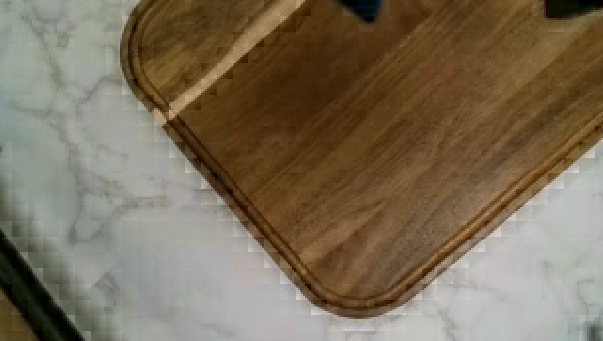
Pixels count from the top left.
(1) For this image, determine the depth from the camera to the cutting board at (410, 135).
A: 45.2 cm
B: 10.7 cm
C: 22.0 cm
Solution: A: 45.2 cm
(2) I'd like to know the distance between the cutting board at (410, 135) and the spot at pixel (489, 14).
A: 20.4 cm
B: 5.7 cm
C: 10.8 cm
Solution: C: 10.8 cm
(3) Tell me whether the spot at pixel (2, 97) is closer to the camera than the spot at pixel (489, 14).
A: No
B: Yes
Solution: A: No
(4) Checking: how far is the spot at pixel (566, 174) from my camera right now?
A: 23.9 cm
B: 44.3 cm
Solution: B: 44.3 cm
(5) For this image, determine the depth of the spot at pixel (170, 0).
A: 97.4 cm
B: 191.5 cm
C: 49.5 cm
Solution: C: 49.5 cm
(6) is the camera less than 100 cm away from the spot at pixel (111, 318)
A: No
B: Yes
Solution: B: Yes
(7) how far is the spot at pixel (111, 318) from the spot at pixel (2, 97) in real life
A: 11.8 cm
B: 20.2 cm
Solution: B: 20.2 cm
